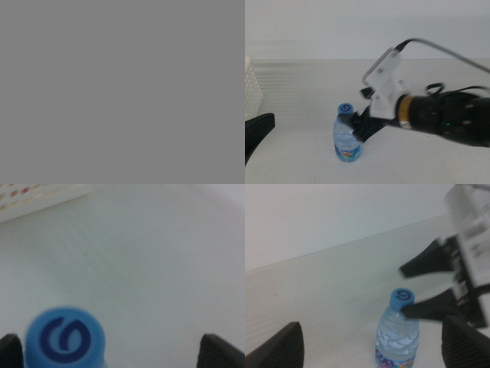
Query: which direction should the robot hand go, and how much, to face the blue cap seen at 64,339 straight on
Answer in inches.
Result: left 0.7 / up 0.2
